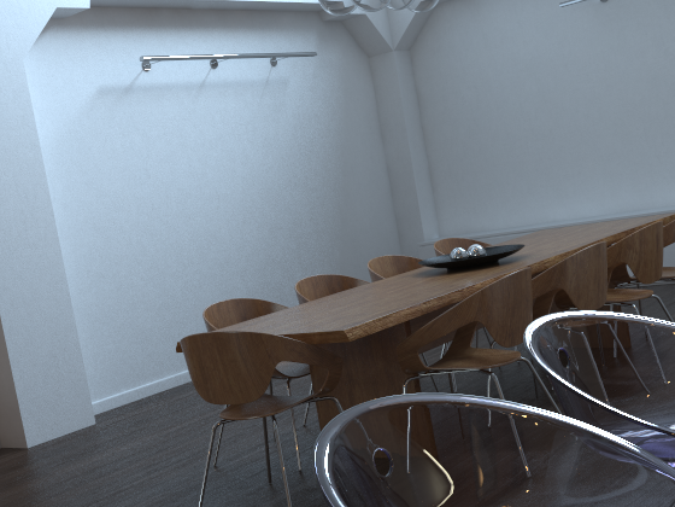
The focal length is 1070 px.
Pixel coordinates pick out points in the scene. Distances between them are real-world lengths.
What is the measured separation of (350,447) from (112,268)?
6.83 m

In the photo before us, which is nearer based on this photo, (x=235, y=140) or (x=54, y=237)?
(x=54, y=237)

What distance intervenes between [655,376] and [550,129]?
853 centimetres

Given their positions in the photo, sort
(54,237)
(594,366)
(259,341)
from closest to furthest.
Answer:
(594,366), (259,341), (54,237)

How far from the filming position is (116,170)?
8.13 m

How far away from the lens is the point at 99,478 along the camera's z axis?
5.66m

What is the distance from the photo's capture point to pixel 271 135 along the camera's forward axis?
381 inches

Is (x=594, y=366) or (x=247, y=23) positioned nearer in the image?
(x=594, y=366)

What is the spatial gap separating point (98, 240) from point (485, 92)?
14.7ft

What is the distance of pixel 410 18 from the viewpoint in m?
10.7

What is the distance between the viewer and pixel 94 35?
8106 mm

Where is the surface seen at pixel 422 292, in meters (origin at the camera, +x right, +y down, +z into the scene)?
(0.40, 0.19, 5.16)

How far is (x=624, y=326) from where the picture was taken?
6.77 ft

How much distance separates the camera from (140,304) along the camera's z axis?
8.18 meters

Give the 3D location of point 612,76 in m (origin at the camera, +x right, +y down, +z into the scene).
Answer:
(2.44, -1.57, 9.93)

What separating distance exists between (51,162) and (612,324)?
20.3 ft

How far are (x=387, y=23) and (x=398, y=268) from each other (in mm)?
4477

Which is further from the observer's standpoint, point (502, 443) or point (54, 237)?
point (54, 237)

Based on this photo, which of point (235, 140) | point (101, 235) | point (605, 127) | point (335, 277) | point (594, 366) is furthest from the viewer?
point (605, 127)

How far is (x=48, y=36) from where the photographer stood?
7.75 metres

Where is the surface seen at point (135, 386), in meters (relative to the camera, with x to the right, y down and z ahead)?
(-1.54, 1.02, 8.05)

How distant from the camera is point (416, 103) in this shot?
11096mm

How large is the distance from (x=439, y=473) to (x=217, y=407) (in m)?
5.81
